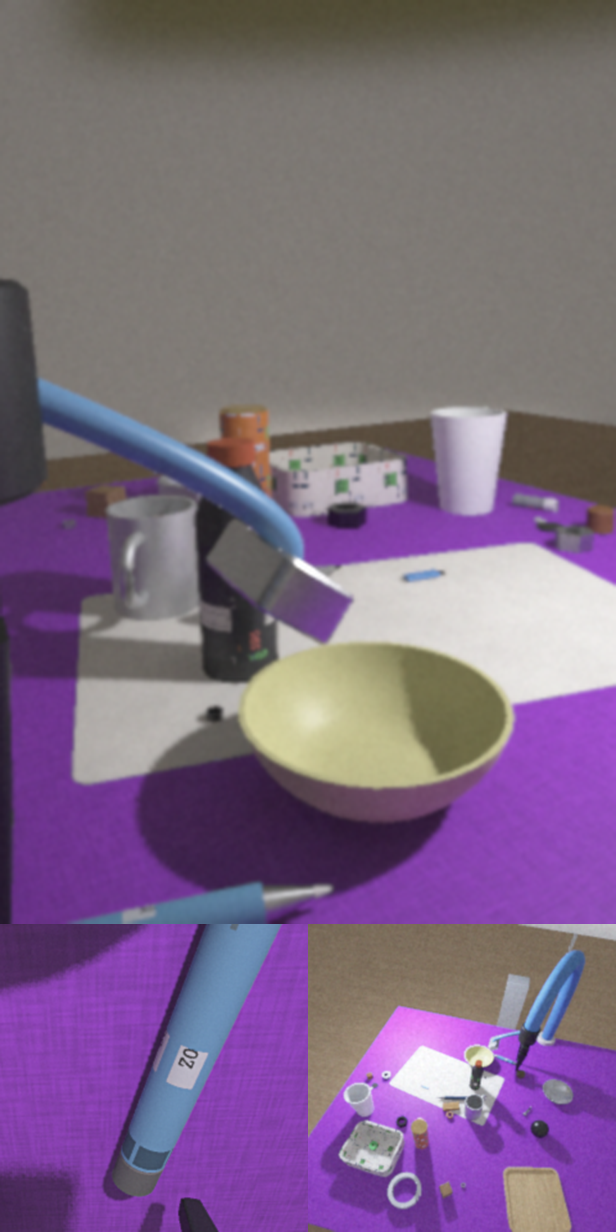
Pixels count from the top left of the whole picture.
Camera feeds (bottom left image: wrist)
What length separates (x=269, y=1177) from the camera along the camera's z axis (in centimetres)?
16.9

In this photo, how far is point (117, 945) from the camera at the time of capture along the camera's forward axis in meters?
0.11

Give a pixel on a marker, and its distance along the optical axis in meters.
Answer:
[200,1023], 0.111 meters

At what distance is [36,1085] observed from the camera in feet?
0.43

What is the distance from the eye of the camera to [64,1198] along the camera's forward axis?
6.38 inches

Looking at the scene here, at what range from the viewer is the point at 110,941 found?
0.364 feet

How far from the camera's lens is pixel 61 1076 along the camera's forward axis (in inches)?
5.16

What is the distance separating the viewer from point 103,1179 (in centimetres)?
15.9
